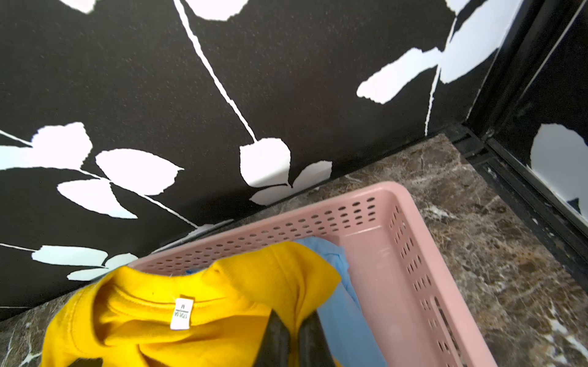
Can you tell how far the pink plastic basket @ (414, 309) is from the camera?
20.7 cm

